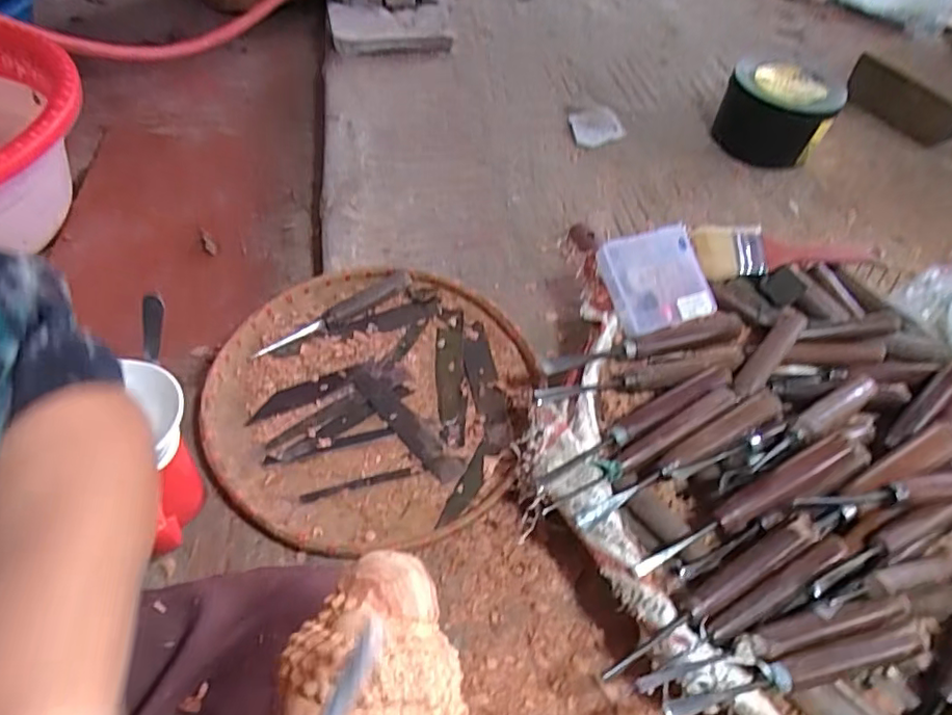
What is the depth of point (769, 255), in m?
0.580
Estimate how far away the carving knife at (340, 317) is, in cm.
60.8
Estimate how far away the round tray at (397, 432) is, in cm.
55.1
